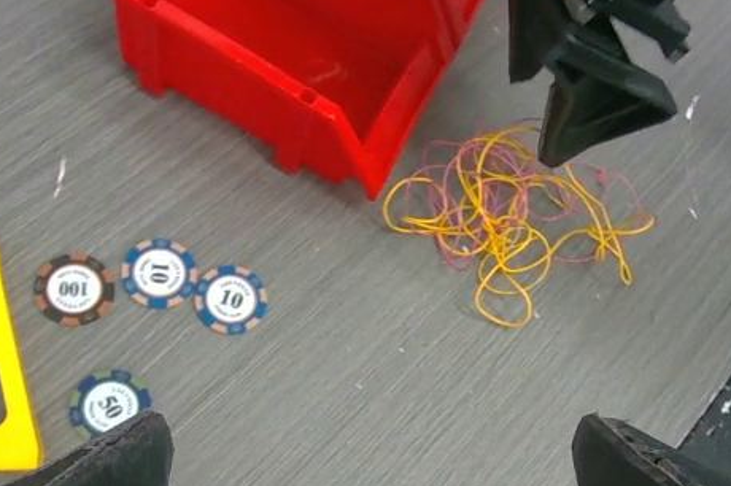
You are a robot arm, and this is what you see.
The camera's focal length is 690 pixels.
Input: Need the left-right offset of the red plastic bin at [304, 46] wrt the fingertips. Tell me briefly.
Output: Should be 54 millimeters to the left.
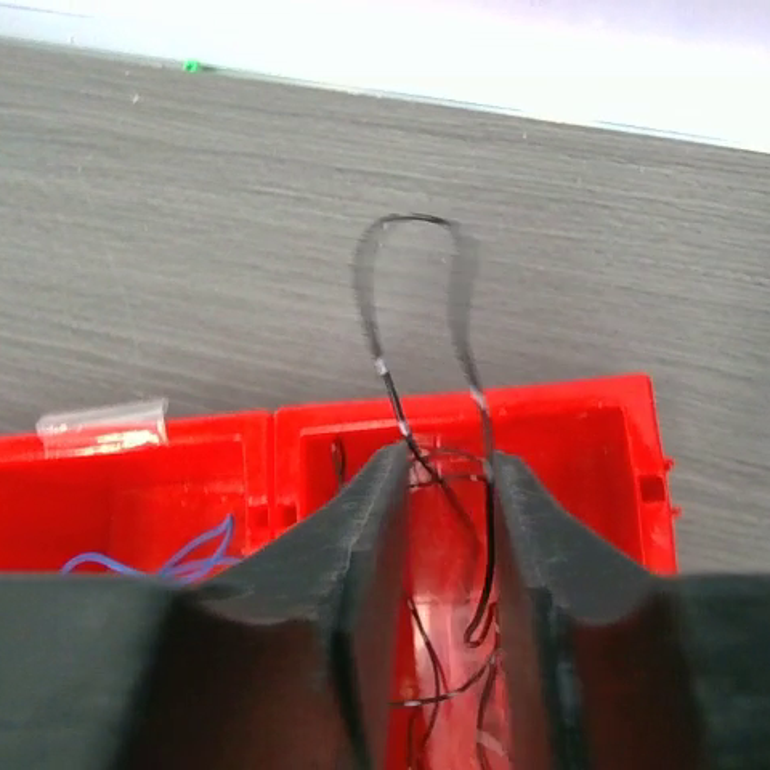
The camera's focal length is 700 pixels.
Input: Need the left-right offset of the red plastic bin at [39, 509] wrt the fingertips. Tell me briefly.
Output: Should be 157 millimeters to the left.
